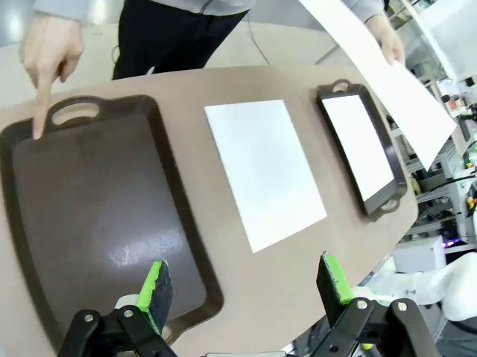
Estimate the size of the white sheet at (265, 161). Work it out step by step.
Actual size ≈ 29.8 cm
Opposite edges: (245, 102), (290, 235)
Size in pixels = √((290 - 245)² + (235 - 102)²) = 140 px
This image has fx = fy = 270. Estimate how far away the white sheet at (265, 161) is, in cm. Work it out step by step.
Depth = focal length · actual size / size in pixels = 270 · 29.8 / 140 = 57.5 cm
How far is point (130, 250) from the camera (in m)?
0.385
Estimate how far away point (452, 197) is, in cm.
163.8
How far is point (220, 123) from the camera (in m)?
0.526
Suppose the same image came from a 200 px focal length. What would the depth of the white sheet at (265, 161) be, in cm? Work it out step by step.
Depth = focal length · actual size / size in pixels = 200 · 29.8 / 140 = 42.6 cm
